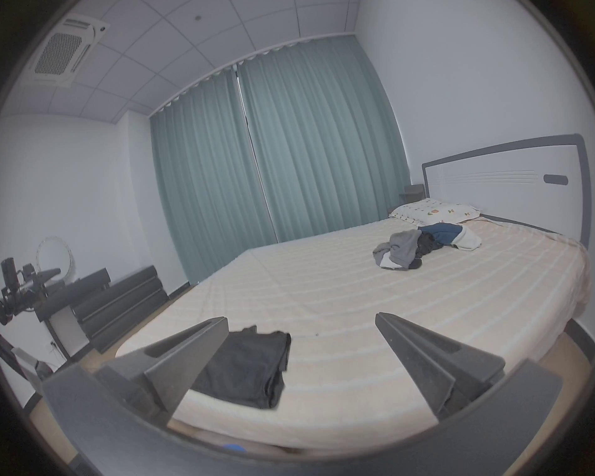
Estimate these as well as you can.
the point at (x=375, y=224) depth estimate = 139 centimetres
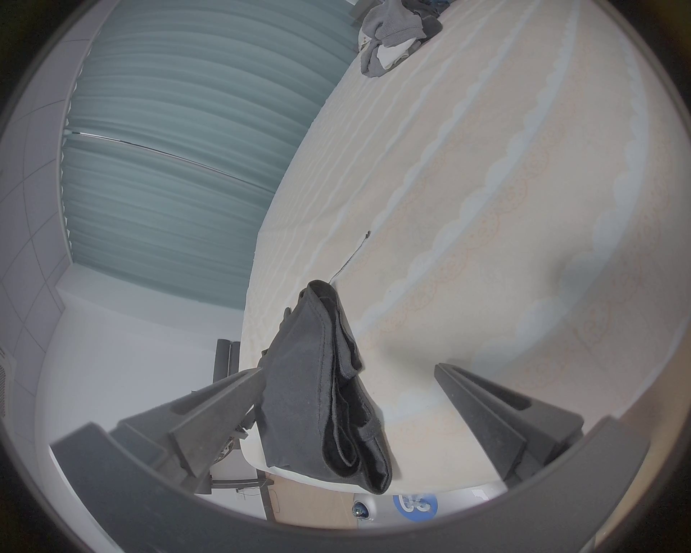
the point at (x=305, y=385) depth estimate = 18 centimetres
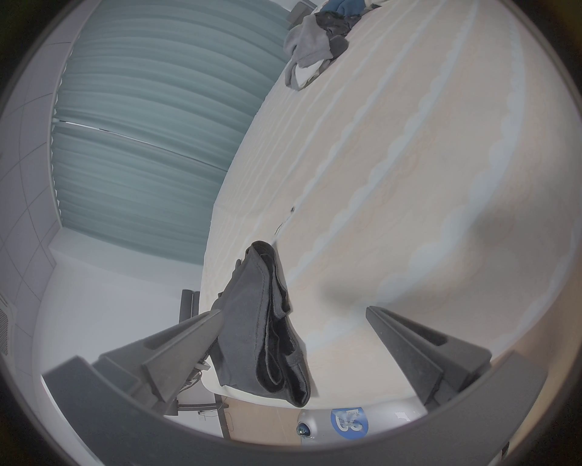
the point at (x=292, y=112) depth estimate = 33 centimetres
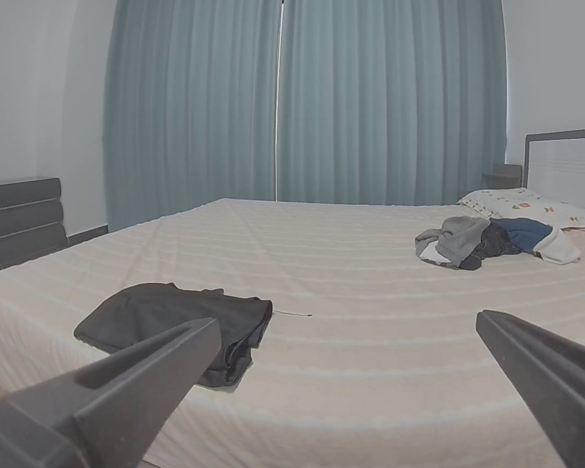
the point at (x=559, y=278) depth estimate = 52 centimetres
